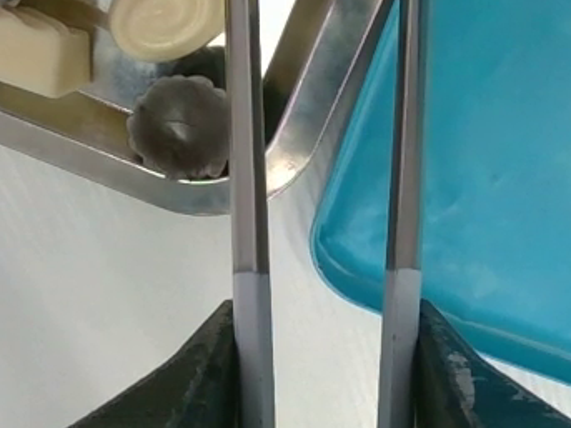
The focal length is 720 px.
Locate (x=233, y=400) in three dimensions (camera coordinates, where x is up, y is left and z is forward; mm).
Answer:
(-29, 8, 114)

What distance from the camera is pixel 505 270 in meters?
0.22

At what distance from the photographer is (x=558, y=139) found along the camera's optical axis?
0.20m

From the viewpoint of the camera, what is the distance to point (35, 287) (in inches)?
9.76

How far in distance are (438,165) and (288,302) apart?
0.07 metres

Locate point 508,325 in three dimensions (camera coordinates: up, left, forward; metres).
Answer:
(-0.036, -0.072, 0.228)

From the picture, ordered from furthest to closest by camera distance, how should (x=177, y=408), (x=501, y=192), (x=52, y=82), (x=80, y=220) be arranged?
(x=80, y=220), (x=501, y=192), (x=52, y=82), (x=177, y=408)

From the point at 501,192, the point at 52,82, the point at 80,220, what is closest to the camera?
the point at 52,82

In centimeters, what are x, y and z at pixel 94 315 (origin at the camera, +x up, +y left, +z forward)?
(-3.5, 6.5, 25.0)

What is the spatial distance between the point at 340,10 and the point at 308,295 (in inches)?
3.69

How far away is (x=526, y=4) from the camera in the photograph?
182mm

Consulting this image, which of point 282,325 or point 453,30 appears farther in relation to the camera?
point 282,325

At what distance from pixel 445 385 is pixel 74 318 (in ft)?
0.60

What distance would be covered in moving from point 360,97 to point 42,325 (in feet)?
0.46

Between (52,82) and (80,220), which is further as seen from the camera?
(80,220)

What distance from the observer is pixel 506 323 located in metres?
0.23

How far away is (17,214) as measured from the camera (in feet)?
0.77

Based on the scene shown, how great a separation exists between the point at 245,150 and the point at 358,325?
0.13 meters

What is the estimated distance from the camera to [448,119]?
199 mm

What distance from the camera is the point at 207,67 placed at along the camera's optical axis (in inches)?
7.97

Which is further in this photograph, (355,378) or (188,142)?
(355,378)

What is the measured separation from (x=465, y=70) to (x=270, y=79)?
0.175ft

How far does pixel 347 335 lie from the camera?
0.24 meters
